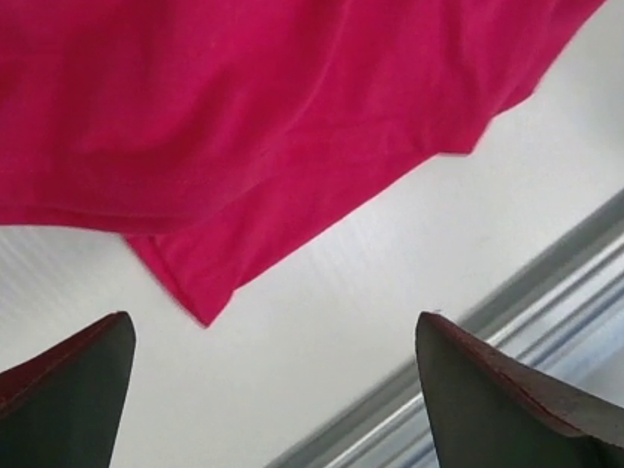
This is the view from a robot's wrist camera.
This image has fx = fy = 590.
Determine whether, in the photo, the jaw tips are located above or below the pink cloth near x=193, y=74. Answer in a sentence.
The jaw tips appear below the pink cloth near x=193, y=74 in the photo.

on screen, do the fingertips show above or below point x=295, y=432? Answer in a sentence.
The fingertips appear above point x=295, y=432 in the camera image.

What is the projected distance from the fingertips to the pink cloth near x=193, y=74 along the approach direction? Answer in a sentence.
In the gripper's forward direction, the gap from the tips to the pink cloth near x=193, y=74 measures 10.8 centimetres.

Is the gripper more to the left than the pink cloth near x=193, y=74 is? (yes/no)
No.

